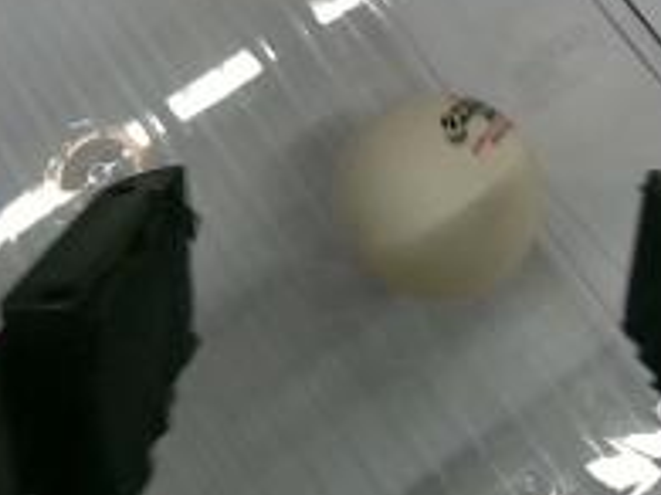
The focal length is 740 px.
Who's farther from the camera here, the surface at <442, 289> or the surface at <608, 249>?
The surface at <608, 249>
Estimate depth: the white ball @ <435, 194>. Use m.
~0.13 meters
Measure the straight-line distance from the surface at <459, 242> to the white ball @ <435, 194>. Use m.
~0.01 meters
